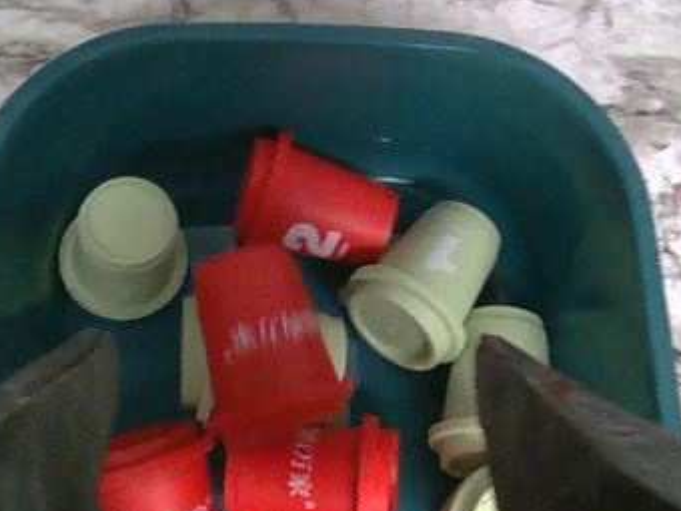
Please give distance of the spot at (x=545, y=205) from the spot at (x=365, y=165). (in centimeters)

5.8

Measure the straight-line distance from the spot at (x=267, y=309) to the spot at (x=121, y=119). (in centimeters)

6.9

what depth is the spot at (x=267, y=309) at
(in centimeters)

19.2

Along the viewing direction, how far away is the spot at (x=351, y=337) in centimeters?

23.7

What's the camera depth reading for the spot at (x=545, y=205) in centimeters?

22.1

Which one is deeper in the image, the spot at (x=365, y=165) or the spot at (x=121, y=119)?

spot at (x=365, y=165)

